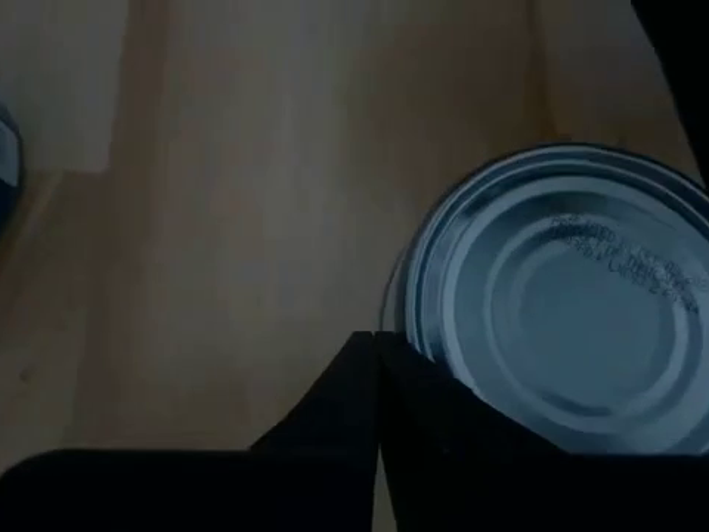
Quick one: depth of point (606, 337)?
10.8 centimeters

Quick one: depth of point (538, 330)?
10.7 centimeters

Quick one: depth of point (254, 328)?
13.3 centimeters

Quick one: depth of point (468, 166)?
15.0 centimeters

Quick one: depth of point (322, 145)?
14.9 centimeters

